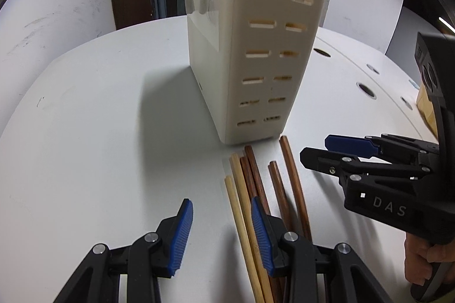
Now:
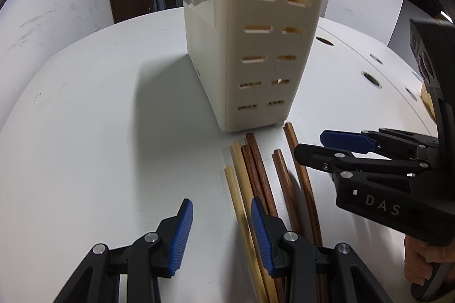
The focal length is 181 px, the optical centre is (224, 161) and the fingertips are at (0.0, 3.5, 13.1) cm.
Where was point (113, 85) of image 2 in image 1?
[118, 93]
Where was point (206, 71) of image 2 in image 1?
[209, 87]
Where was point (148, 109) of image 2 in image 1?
[153, 120]
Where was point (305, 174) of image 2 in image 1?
[298, 184]
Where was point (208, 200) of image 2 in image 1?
[208, 205]
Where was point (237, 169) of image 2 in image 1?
[236, 178]
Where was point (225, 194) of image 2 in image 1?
[224, 201]
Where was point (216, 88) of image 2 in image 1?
[218, 104]
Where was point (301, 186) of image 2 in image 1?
[294, 195]
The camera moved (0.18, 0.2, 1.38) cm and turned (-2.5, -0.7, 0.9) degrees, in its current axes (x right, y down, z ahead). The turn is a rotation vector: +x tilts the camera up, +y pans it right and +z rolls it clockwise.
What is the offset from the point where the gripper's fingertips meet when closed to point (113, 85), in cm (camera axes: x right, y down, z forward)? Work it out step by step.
In image 1: (118, 93)
Lens distortion: too large to triangulate
Depth ≈ 22.3 cm
Right of the camera ≈ -17.2 cm
Down from the camera ≈ -11.8 cm
From the fingertips = (right, down, depth) - fingertips = (-17.2, -11.8, 22.3) - (0.0, 3.5, 13.1) = (-17.2, -15.3, 9.2) cm
Between the fingers? no
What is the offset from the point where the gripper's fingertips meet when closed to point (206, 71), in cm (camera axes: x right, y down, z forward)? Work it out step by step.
In image 1: (209, 87)
Lens distortion: small
Corrected for the turn = (209, 87) rotated by (2.5, 0.7, -0.9) degrees = (210, 78)
Parallax in y = 78 - 71 = 7 px, too small to triangulate
Depth ≈ 15.6 cm
Right of the camera ≈ -1.6 cm
Down from the camera ≈ -8.5 cm
From the fingertips = (right, down, depth) - fingertips = (-1.6, -8.5, 15.6) - (0.0, 3.5, 13.1) = (-1.6, -12.0, 2.5) cm
Between the fingers? no
